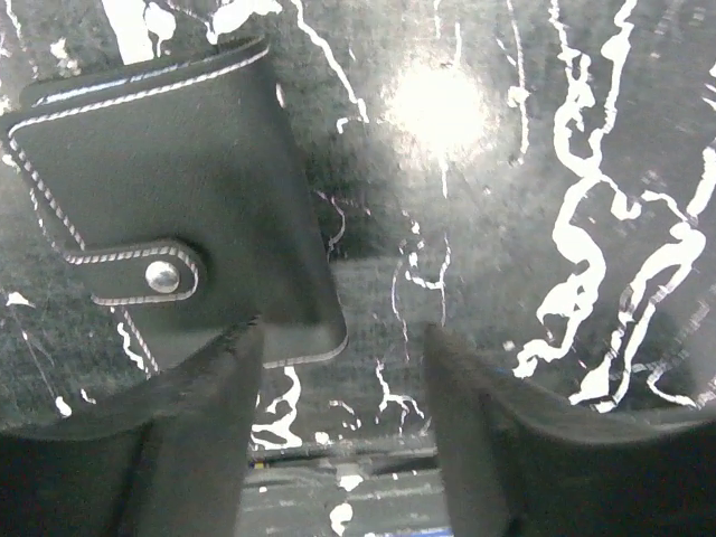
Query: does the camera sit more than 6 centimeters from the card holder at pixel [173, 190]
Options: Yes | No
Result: Yes
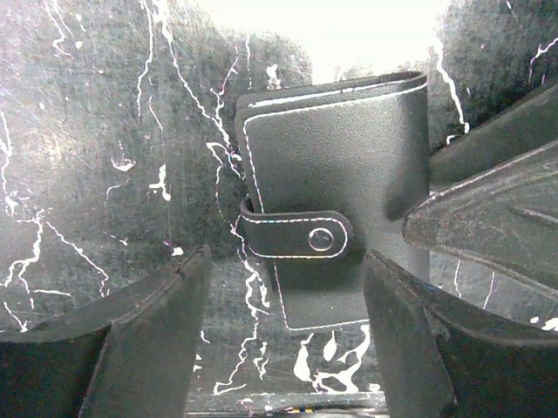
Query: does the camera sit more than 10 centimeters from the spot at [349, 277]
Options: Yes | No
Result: Yes
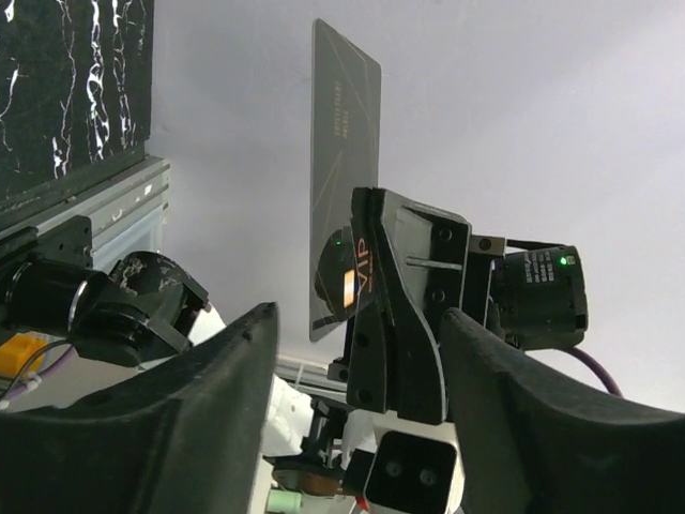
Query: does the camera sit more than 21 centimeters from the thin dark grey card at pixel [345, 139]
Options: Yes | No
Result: No
